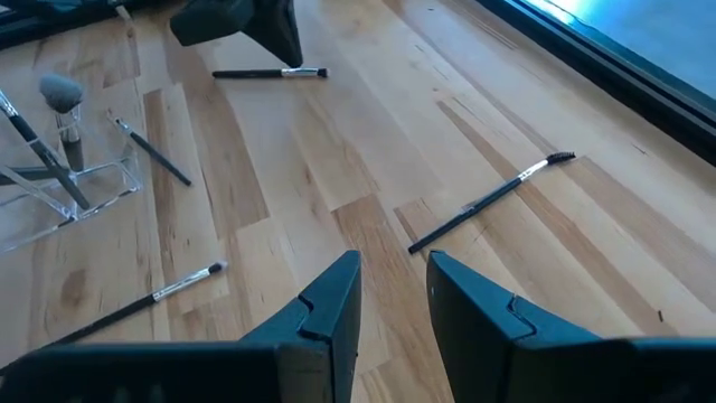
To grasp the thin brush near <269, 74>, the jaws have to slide left.
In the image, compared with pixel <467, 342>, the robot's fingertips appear higher.
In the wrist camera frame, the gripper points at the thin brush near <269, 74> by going up.
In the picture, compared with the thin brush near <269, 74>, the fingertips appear lower.
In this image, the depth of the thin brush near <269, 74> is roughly 39.6 cm.
